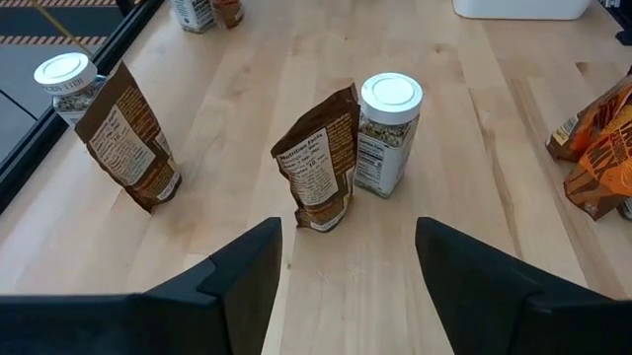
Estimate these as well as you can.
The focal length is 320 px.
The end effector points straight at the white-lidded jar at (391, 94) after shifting 4 cm to the right and 4 cm up.
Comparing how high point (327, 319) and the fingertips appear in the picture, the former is lower.
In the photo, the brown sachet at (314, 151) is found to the left of the gripper.
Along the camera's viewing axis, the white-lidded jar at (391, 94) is 23 cm out.
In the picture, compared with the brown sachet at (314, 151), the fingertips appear lower.
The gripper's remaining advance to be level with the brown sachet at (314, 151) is 12 cm.
